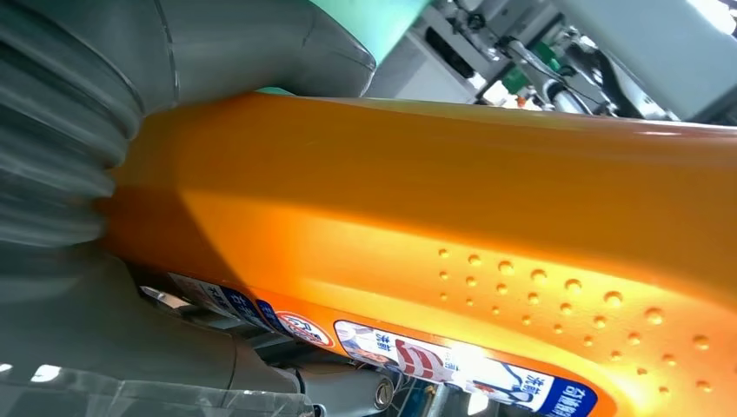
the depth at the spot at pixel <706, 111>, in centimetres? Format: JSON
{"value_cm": 104.4}
